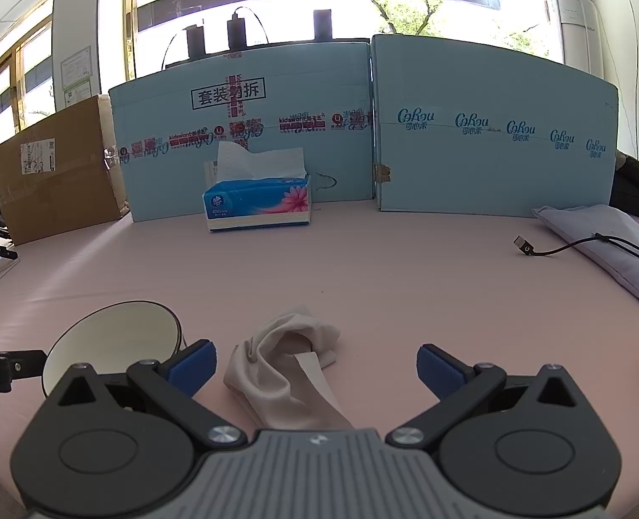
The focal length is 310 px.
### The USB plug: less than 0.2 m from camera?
no

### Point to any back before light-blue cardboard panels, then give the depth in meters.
(481,137), 0.403 m

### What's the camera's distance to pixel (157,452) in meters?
0.047 m

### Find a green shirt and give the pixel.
I'd need a view that shows the green shirt, and this one doesn't.

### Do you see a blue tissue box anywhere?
yes

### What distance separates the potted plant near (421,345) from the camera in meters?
I can't answer that: there isn't a potted plant in the photo.

